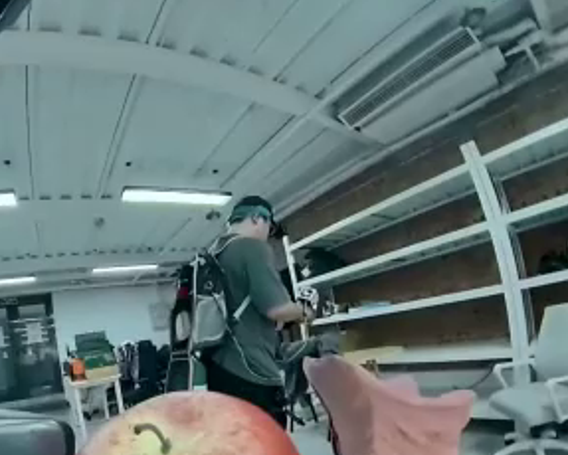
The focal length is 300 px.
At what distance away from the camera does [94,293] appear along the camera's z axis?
14.904 ft

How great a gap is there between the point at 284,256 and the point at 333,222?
87.8cm

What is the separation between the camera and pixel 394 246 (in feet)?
10.302

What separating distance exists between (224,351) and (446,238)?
1.907 metres

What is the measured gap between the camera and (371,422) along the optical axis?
1.076 m

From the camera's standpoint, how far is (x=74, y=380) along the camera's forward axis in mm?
2434

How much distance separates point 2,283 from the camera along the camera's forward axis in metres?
3.461

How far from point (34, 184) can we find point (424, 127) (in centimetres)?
371.6

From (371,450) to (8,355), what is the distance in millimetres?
5755

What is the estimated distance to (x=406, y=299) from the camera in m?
2.935

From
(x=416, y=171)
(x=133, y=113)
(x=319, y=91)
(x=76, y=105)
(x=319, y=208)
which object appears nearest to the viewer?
(x=76, y=105)

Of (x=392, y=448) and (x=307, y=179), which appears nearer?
(x=392, y=448)

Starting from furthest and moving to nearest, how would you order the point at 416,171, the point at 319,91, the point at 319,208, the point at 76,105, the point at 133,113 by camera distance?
the point at 319,208
the point at 416,171
the point at 319,91
the point at 133,113
the point at 76,105

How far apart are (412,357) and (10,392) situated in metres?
6.058

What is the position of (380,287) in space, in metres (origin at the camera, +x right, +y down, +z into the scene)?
(1.010, 0.576, 3.142)

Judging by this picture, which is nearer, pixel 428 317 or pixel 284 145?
pixel 428 317

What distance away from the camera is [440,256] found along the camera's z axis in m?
2.770

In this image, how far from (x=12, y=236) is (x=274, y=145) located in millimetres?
3418

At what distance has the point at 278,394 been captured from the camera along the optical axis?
3.328ft

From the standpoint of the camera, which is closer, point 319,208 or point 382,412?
point 382,412

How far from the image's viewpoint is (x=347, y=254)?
3519 mm

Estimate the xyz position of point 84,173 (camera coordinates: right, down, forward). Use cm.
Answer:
(-185.6, -64.5, 255.5)

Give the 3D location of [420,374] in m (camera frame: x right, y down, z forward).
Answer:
(1.338, 1.252, 2.586)
